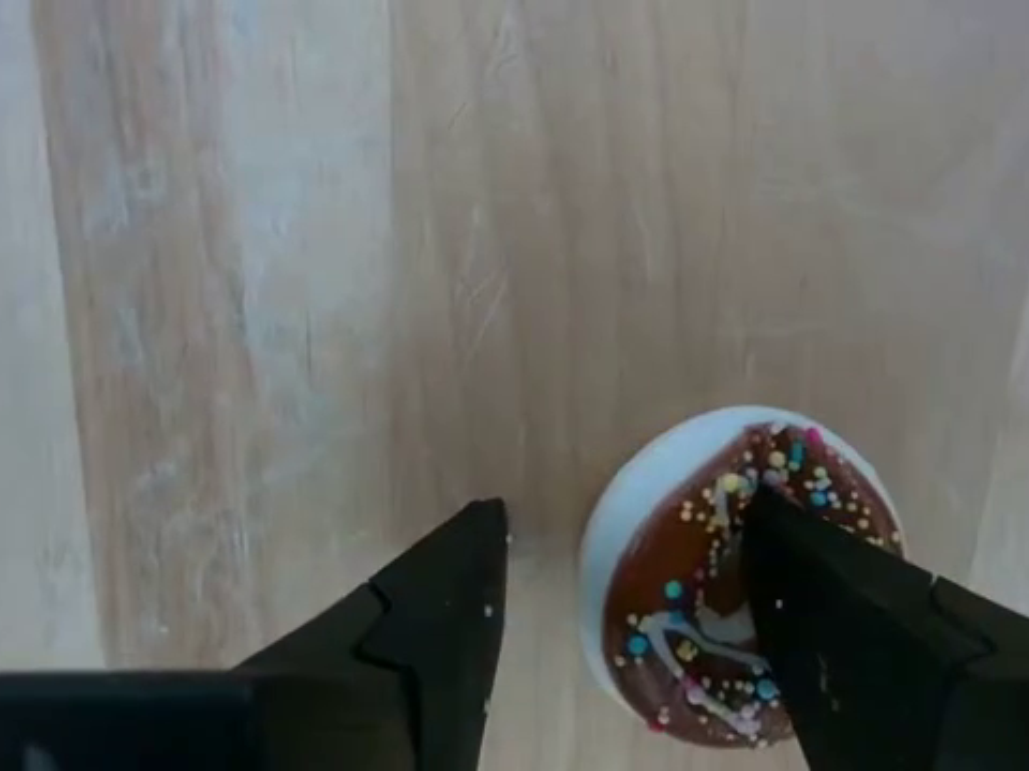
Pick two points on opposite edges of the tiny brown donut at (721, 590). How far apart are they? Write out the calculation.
True size ≈ 4.9 cm
Edges: (636, 714), (815, 422)
Size in pixels = √((815 - 636)² + (714 - 422)²) = 342 px
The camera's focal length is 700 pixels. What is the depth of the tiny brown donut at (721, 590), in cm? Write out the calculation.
Depth = focal length × true size / size in pixels = 700 × 4.9 / 342 = 10.0 cm
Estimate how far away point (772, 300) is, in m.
0.10
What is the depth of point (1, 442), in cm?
10.1
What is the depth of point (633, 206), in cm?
9.7
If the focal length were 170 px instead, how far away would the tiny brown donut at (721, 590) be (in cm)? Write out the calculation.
Depth = focal length × true size / size in pixels = 170 × 4.9 / 342 = 2.4 cm
